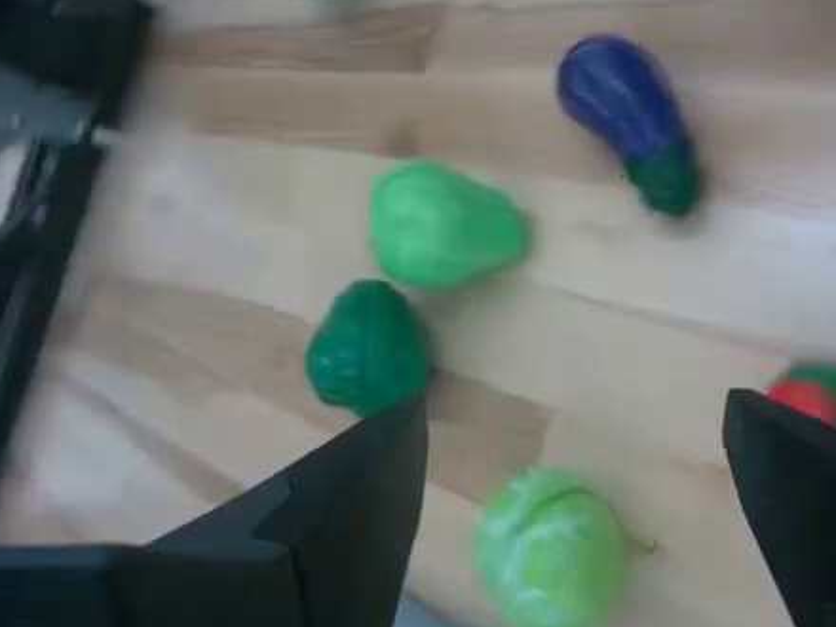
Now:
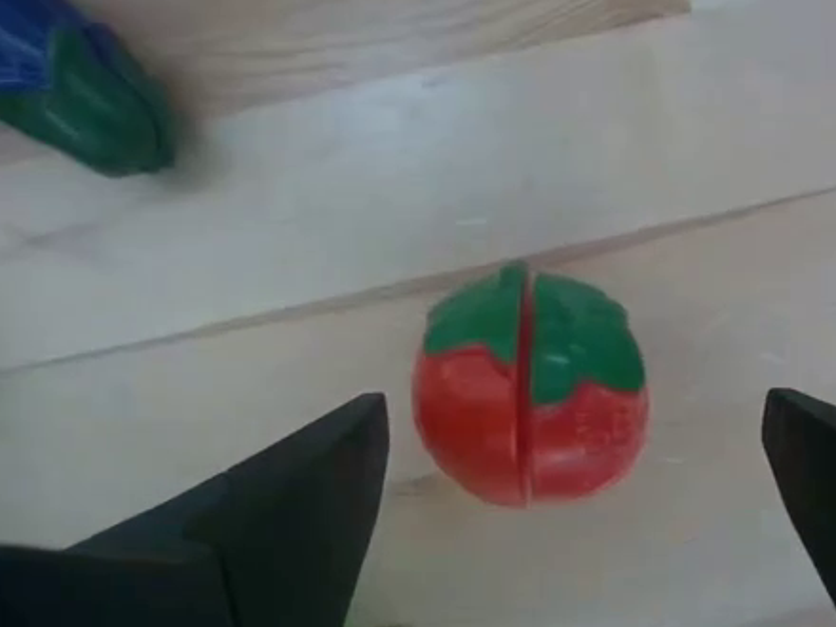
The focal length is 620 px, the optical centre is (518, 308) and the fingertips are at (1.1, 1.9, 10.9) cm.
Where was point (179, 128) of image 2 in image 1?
[696, 201]
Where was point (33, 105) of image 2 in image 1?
[642, 167]
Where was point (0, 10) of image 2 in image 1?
[653, 117]
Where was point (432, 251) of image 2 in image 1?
[808, 332]
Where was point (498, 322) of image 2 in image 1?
out of view
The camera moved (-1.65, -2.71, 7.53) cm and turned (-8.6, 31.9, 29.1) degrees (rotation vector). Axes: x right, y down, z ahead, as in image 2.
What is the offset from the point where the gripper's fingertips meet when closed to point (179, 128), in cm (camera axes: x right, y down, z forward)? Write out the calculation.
Match in image 1: (696, 201)
Lens distortion: too large to triangulate
Depth ≈ 13.4 cm
Right of the camera = (x - centre x) × depth / focal length = (179 - 518) × 13.4 / 620 = -7.3 cm
Down from the camera = (y - centre y) × depth / focal length = (128 - 308) × 13.4 / 620 = -3.9 cm
From the fingertips = (right, down, depth) - fingertips = (-7.3, -3.9, 13.4) - (1.1, 1.9, 10.9) = (-8.4, -5.8, 2.5) cm
If I closed now, would that point be between the fingertips? no
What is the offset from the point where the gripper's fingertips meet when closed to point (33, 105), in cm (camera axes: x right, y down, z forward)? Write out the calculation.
Match in image 1: (642, 167)
Lens distortion: small
Without the rotation = (642, 167) rotated by (8.6, -31.9, -29.1) degrees = (171, 96)
Shift in x = 171 - 33 = 138 px
Pixels from centre = 171 - 518 = -347 px
Depth = (focal length × move right - pixels from centre × move ahead) / shift = (620 × (-1.65) - (-347) × 7.53) / 138 = (-1023 - (-2612.91)) / 138 = 1589.91 / 138 = 11.5 cm
Right of the camera = (x - centre x) × depth / focal length = (33 - 518) × 11.5 / 620 = -9.0 cm
Down from the camera = (y - centre y) × depth / focal length = (105 - 308) × 11.5 / 620 = -3.8 cm
From the fingertips = (right, down, depth) - fingertips = (-9.0, -3.8, 11.5) - (1.1, 1.9, 10.9) = (-10.1, -5.7, 0.6) cm
If I closed now, would that point be between the fingertips? no
